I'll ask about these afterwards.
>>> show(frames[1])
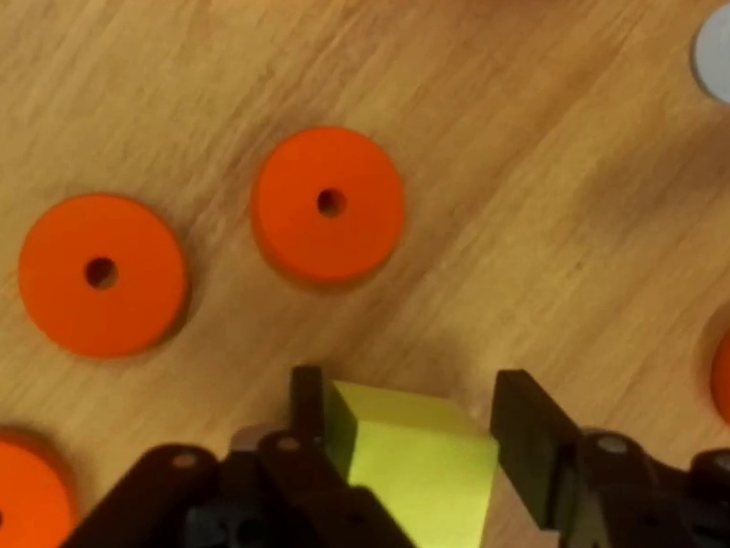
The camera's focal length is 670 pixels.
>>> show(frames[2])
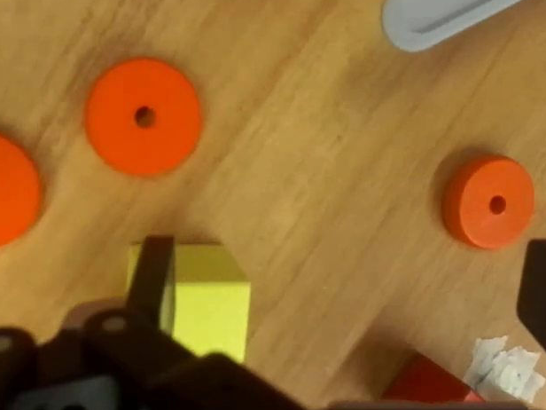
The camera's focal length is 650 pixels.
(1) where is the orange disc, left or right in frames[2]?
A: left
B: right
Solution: A
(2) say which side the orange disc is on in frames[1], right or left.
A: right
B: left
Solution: B
